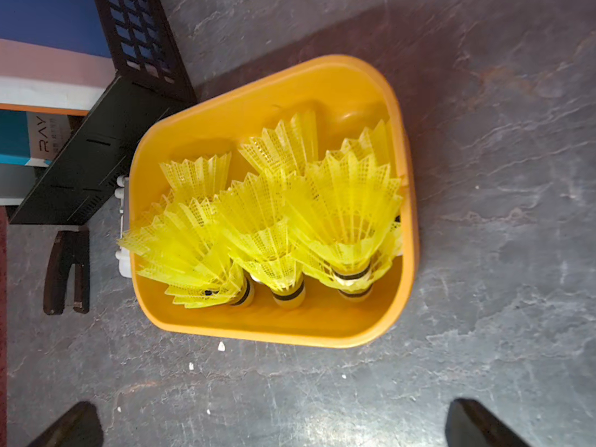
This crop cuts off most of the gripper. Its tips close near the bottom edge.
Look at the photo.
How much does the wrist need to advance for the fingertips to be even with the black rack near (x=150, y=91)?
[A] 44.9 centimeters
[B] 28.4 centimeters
[B] 28.4 centimeters
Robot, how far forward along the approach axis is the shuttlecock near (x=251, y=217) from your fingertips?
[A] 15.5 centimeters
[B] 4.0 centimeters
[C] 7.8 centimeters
[A] 15.5 centimeters
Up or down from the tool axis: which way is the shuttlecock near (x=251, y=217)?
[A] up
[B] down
[B] down
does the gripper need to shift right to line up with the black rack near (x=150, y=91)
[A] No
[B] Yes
[A] No
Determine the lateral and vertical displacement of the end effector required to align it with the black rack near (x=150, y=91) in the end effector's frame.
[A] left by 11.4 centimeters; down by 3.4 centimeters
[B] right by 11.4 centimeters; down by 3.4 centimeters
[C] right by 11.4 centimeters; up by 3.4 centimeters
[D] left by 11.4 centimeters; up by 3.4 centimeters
[D] left by 11.4 centimeters; up by 3.4 centimeters
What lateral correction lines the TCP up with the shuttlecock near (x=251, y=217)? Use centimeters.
left by 1.5 centimeters
